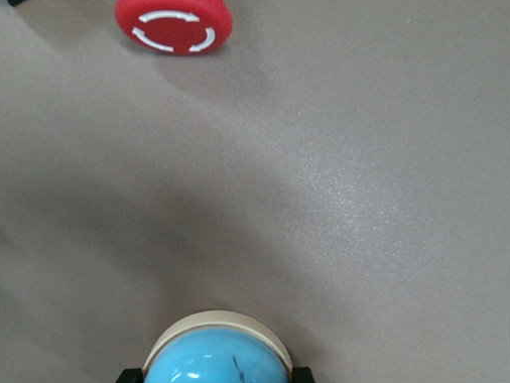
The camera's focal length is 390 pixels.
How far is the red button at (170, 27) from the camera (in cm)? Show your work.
Physical size ≈ 3.7 cm
Endpoints: (120, 27), (233, 27)
Apparent size = 233 - 120 = 113 px
Distance = focal length * physical size / apparent size = 390 * 3.7 / 113 = 12.8 cm
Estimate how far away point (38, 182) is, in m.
0.154
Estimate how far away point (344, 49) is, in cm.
14.8
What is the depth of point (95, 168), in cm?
15.4
